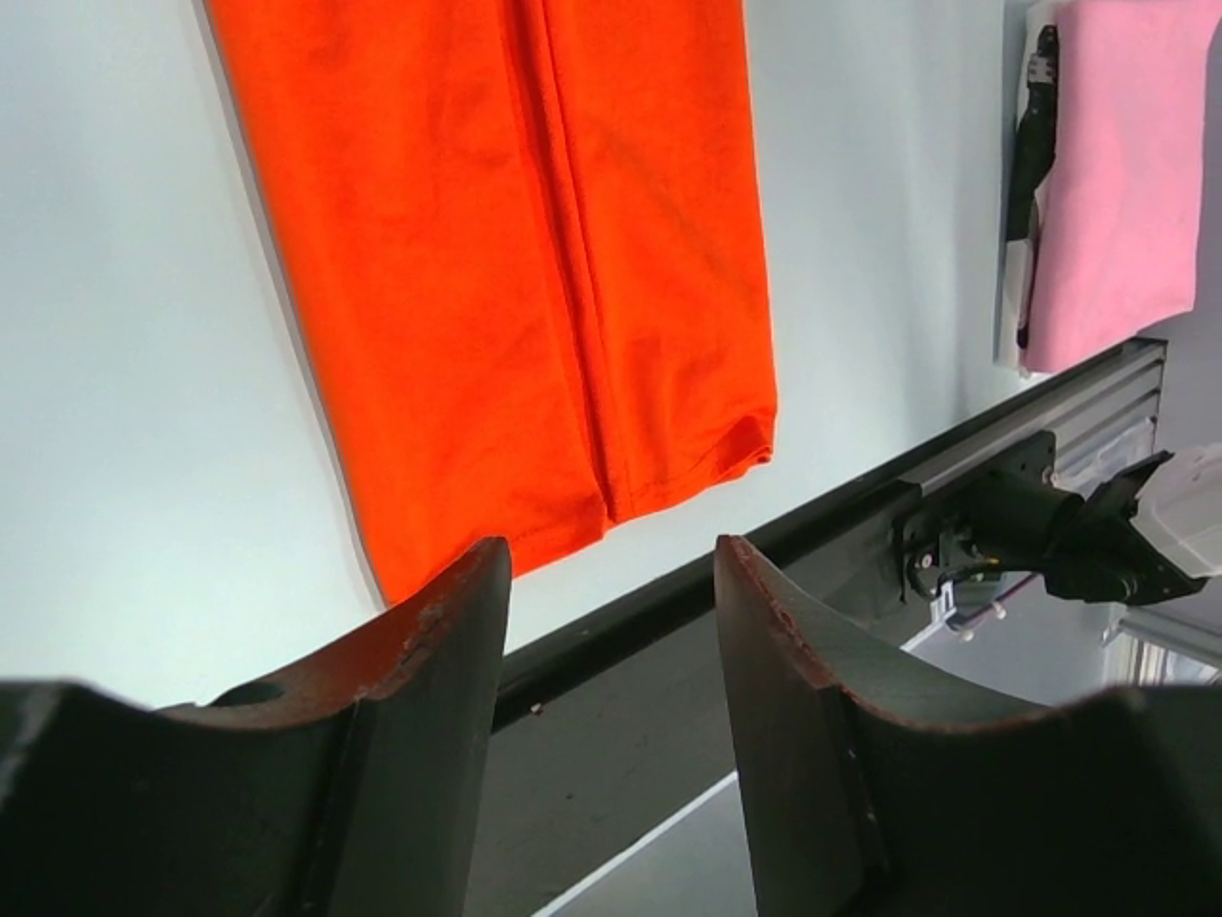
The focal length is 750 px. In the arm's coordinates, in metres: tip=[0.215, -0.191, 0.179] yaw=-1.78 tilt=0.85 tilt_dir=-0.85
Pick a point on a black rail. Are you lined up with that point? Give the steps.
Black rail: pixel (659, 604)
Where the gripper would land if lowered vertically: (366, 425)
Error right in the image ≈ 0.153 m
Error up in the image ≈ -0.119 m
Image right, in the arm's axes = (cos(yaw), sin(yaw)) = (cos(-1.78), sin(-1.78)) = (-0.208, -0.978)
Image up, in the arm's axes = (-sin(yaw), cos(yaw)) = (0.978, -0.208)
Move = error right × image right + error up × image up = 0.153 × (-0.208, -0.978) + (-0.119) × (0.978, -0.208) = (-0.148, -0.125) m
Target = tip + move = (0.215, -0.191) + (-0.148, -0.125) = (0.067, -0.316) m
Length of the move = √((-0.148)² + (-0.125)²) = 0.194 m
Lined up (within 0.02 m)? 0.194 ≥ 0.02, so no
